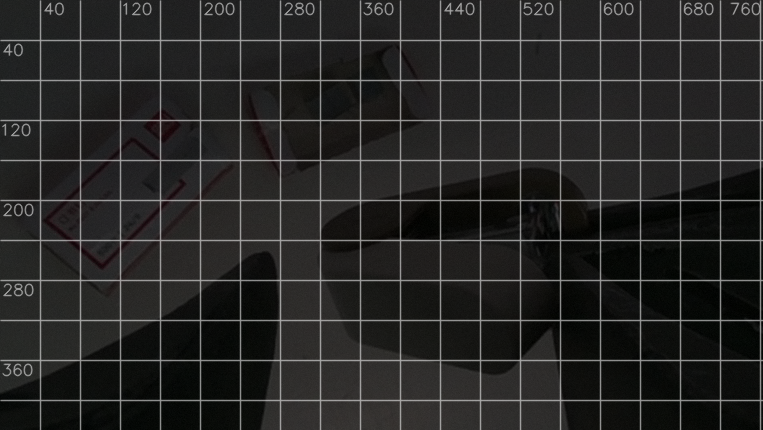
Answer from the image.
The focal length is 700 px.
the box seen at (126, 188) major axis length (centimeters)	7
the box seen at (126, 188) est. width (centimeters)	4
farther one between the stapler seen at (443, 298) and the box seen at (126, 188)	box
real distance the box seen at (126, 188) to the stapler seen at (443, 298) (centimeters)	15
